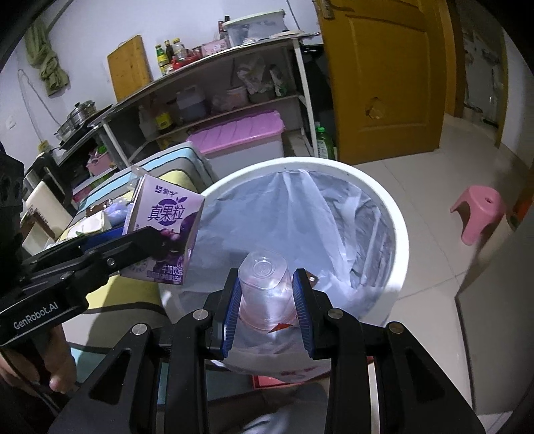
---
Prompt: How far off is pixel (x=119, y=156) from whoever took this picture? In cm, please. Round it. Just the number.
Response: 90

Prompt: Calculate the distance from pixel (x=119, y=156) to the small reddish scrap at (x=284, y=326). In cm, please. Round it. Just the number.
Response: 123

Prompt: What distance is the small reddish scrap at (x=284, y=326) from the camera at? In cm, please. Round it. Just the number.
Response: 12

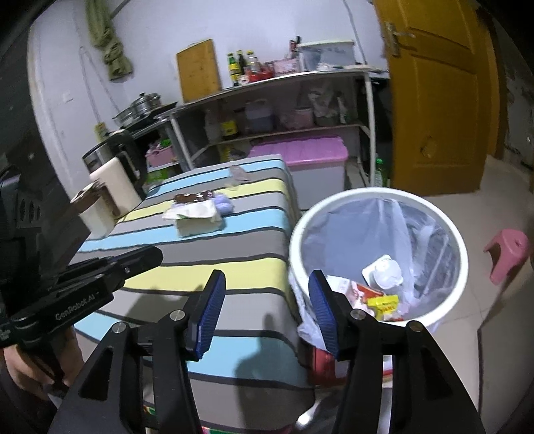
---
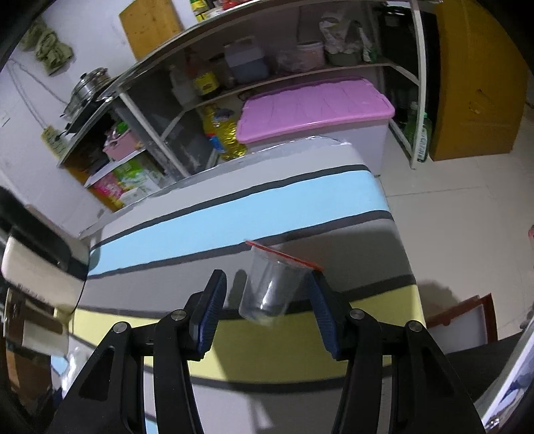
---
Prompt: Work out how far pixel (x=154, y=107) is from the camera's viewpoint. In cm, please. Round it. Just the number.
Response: 70

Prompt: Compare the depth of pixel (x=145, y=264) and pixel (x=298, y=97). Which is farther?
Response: pixel (x=298, y=97)

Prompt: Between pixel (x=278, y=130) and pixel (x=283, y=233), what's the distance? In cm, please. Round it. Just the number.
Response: 54

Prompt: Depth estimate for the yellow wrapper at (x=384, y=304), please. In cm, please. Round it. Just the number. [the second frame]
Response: 26

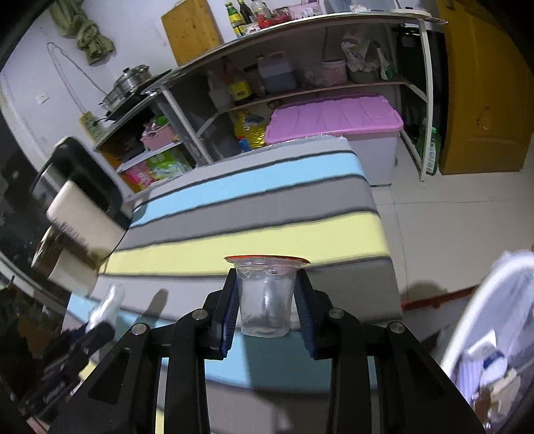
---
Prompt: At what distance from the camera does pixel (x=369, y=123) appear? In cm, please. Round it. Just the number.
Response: 61

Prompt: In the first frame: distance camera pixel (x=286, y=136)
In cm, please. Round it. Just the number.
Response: 135

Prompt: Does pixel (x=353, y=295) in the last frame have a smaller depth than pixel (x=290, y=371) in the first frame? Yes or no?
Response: No.

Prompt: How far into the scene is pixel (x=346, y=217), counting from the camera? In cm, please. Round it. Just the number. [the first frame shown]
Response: 25

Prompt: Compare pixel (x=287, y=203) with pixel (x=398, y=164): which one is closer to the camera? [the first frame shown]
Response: pixel (x=287, y=203)

